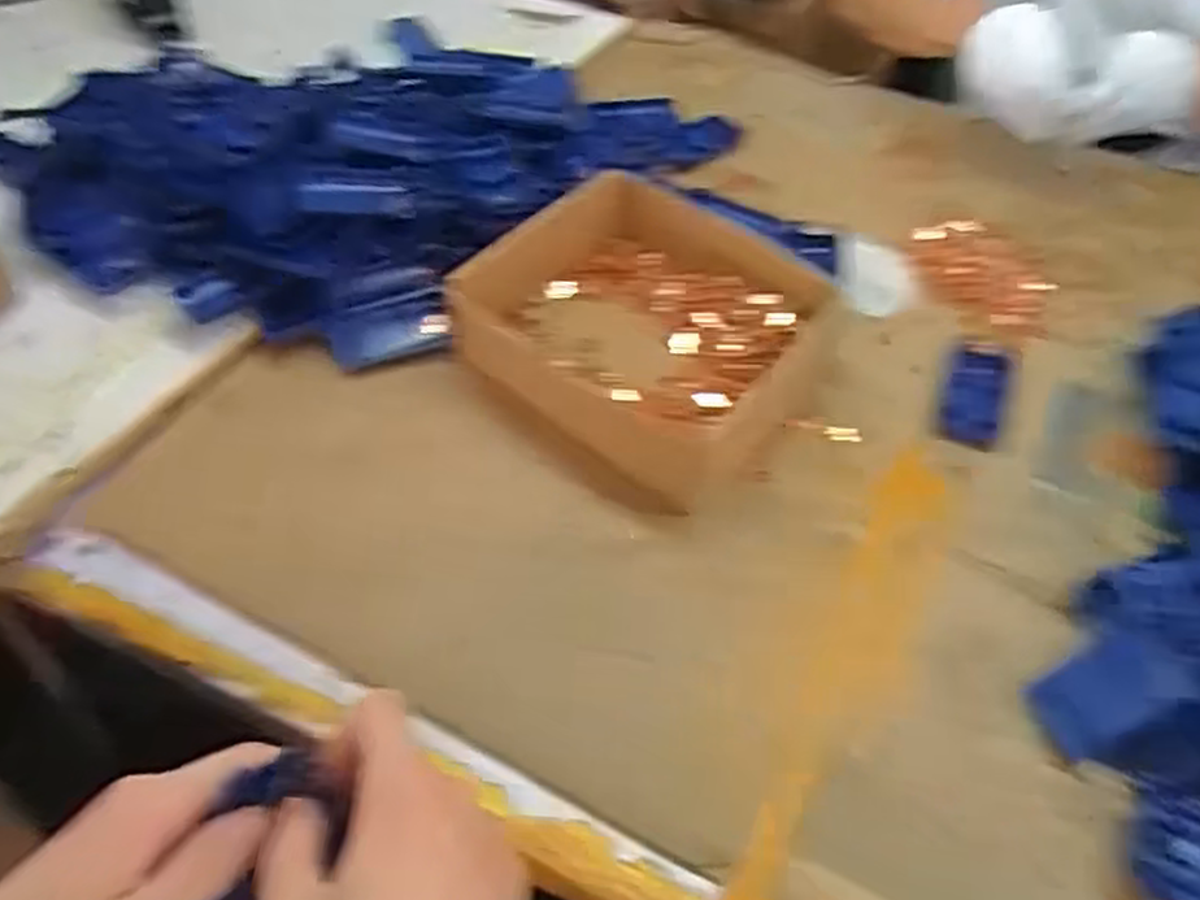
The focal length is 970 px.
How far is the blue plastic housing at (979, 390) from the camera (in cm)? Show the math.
Endpoints: (985, 344), (961, 446)
Actual size ≈ 7.3 cm
Size in the image = sqrt((985 - 961)^2 + (446 - 344)^2) = 105 px
Distance from the camera = focal length * actual size / size in the image = 970 * 7.3 / 105 = 67.4 cm
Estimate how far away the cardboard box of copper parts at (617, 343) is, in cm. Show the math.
Endpoints: (463, 264), (758, 466)
Actual size ≈ 25.3 cm
Size in the image = sqrt((758 - 463)^2 + (466 - 264)^2) = 358 px
Distance from the camera = focal length * actual size / size in the image = 970 * 25.3 / 358 = 68.6 cm
